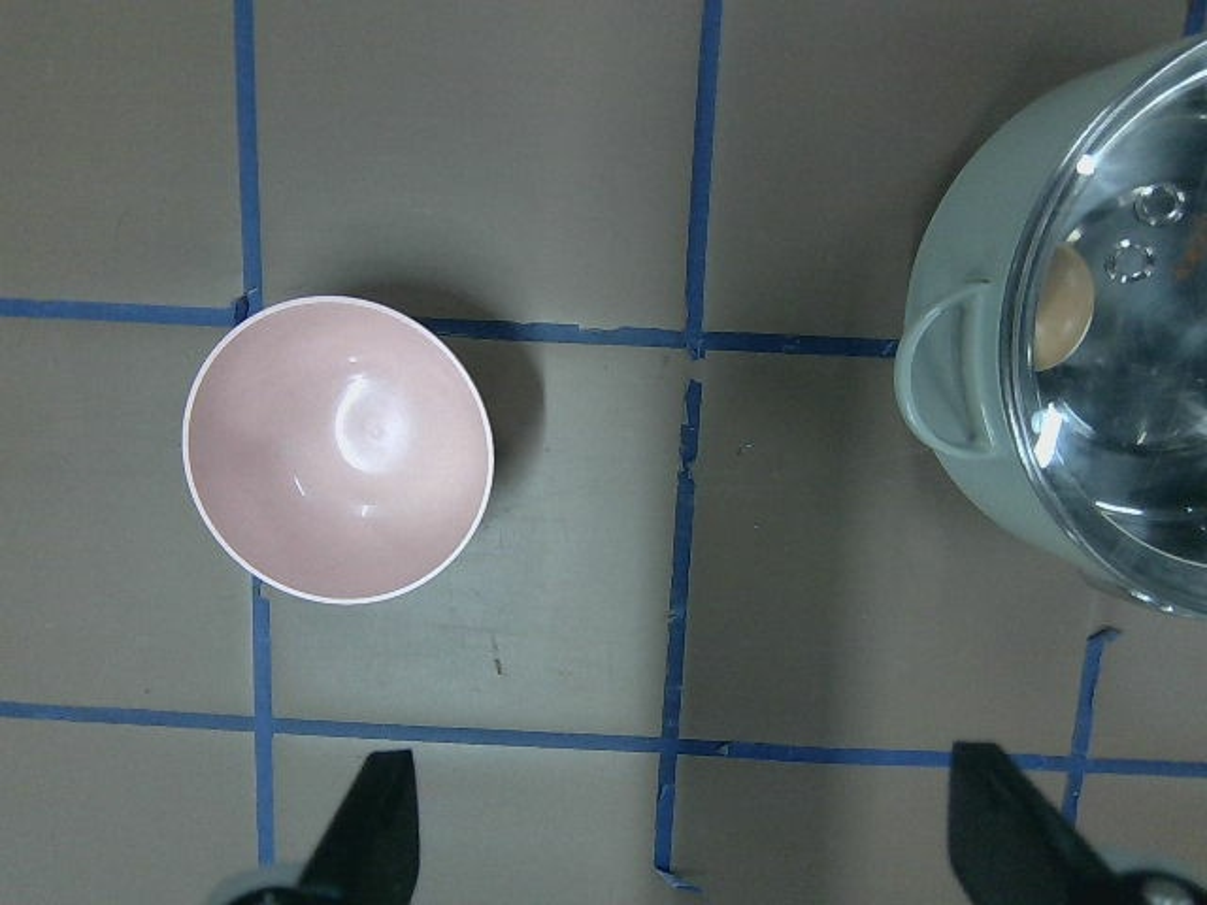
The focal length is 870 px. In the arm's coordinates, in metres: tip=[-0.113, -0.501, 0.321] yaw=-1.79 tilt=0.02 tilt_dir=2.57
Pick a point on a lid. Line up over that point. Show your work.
Lid: pixel (1104, 338)
Spot straight below the gripper: (639, 480)
Error right in the picture ~ 0.229 m
Error up in the picture ~ 0.072 m
Picture right, in the arm's axes = (cos(yaw), sin(yaw)) = (cos(-1.79), sin(-1.79)) = (-0.217, -0.976)
Picture up, in the arm's axes = (-sin(yaw), cos(yaw)) = (0.976, -0.217)
Move = error right * picture right + error up * picture up = 0.229 * (-0.217, -0.976) + 0.072 * (0.976, -0.217) = (0.021, -0.239) m
Goal = tip + move = (-0.113, -0.501) + (0.021, -0.239) = (-0.092, -0.740) m
Length of the move = sqrt(0.021**2 + (-0.239)**2) = 0.240 m
Lined up before the move (within 0.02 m)? 0.240 >= 0.02, so no
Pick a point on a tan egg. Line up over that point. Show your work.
Tan egg: pixel (1066, 296)
Spot straight below the gripper: (639, 480)
Error right in the picture ~ 0.192 m
Error up in the picture ~ 0.092 m
Picture right, in the arm's axes = (cos(yaw), sin(yaw)) = (cos(-1.79), sin(-1.79)) = (-0.217, -0.976)
Picture up, in the arm's axes = (-sin(yaw), cos(yaw)) = (0.976, -0.217)
Move = error right * picture right + error up * picture up = 0.192 * (-0.217, -0.976) + 0.092 * (0.976, -0.217) = (0.048, -0.207) m
Goal = tip + move = (-0.113, -0.501) + (0.048, -0.207) = (-0.065, -0.708) m
Length of the move = sqrt(0.048**2 + (-0.207)**2) = 0.212 m
Lined up before the move (within 0.02 m)? 0.212 >= 0.02, so no
